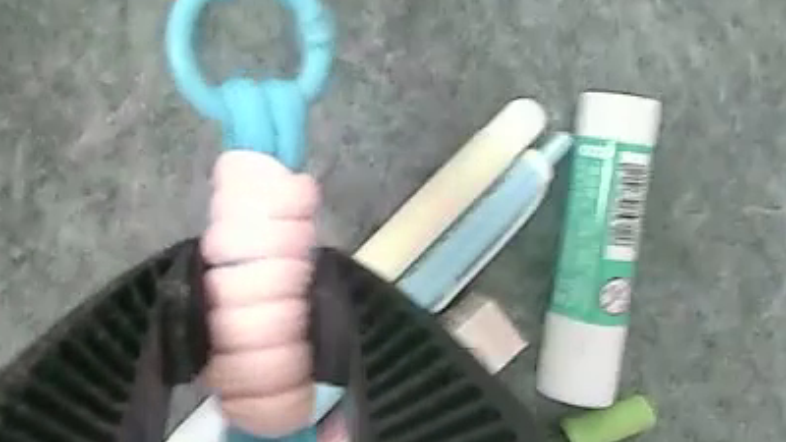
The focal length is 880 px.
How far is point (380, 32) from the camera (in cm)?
23.4
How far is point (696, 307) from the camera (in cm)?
24.8
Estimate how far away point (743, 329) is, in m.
0.249
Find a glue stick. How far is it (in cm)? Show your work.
Location: (600, 242)
Edge pixels: (573, 404), (622, 94)
Apparent span = sqrt((622 - 573)**2 + (404 - 94)**2) = 314 px
Real span ~ 8.3 cm
Distance from the camera = focal length * real span / apparent span = 880 * 8.3 / 314 = 23.3 cm
